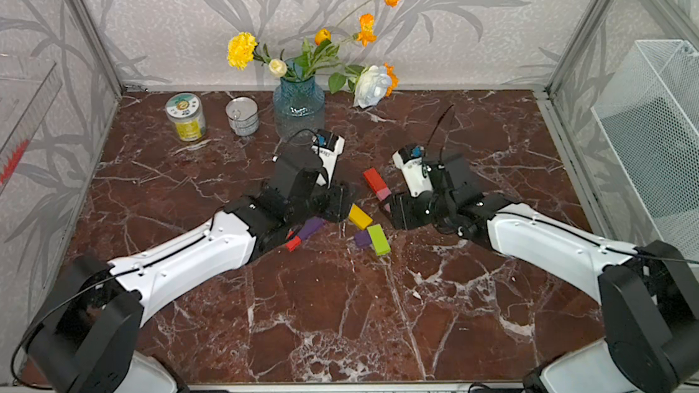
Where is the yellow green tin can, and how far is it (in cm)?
(187, 110), 107.0 cm
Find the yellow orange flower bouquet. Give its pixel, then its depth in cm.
(371, 84), 85.1 cm
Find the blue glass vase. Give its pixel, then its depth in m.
(300, 105), 1.037 m
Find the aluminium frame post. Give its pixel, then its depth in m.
(89, 27), 1.080 m
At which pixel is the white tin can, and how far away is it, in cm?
(242, 110), 110.7 cm
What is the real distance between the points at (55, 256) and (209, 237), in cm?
62.9
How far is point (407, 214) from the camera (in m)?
0.806
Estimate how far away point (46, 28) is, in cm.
96.7
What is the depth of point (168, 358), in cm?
81.4
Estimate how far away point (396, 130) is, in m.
1.149
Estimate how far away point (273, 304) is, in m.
0.870
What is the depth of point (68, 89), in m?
1.048
